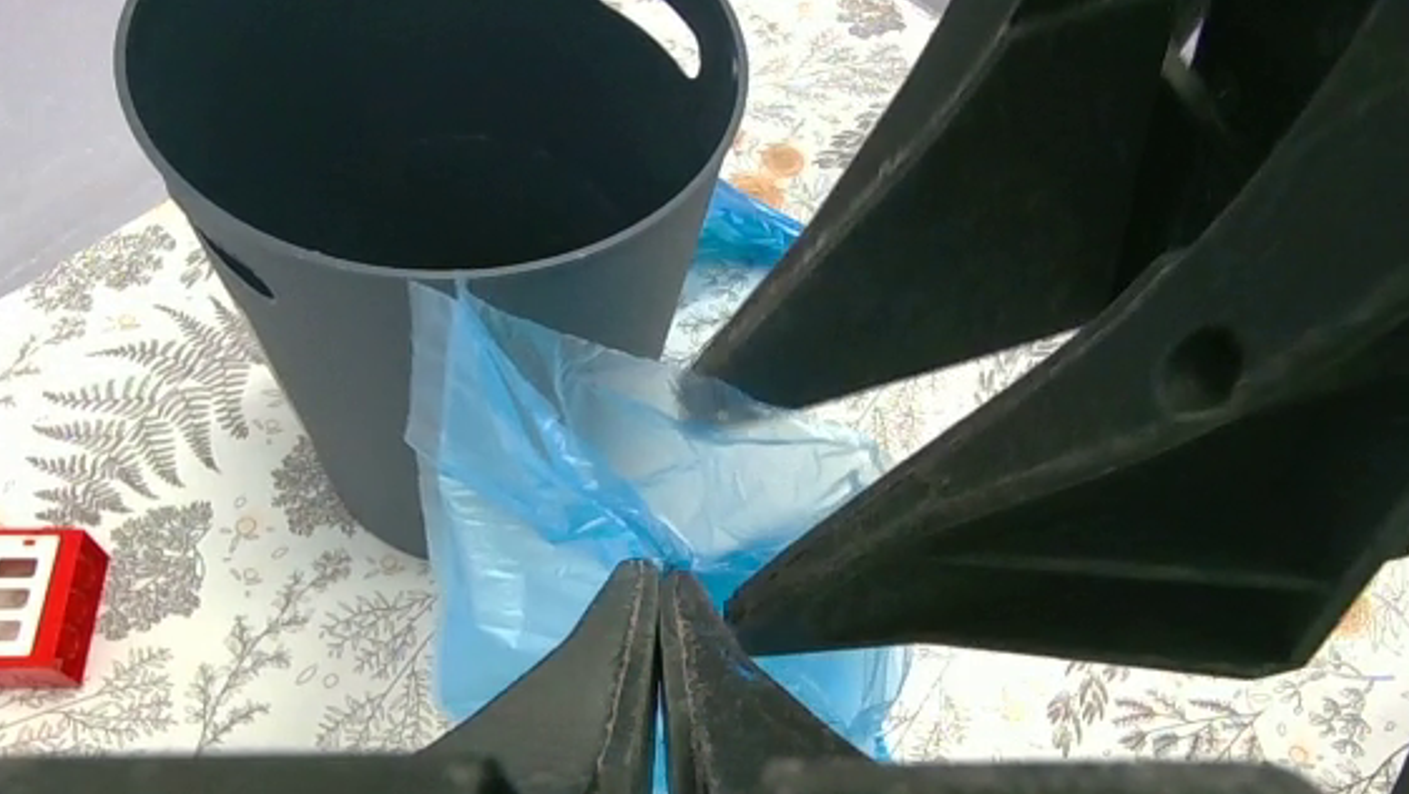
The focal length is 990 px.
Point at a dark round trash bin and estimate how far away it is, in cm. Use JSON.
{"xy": [383, 89], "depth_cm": 41.3}
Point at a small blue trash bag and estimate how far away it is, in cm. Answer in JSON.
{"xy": [568, 466], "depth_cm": 16.4}
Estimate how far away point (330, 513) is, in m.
0.486
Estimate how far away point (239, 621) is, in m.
0.456
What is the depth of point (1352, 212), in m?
0.082
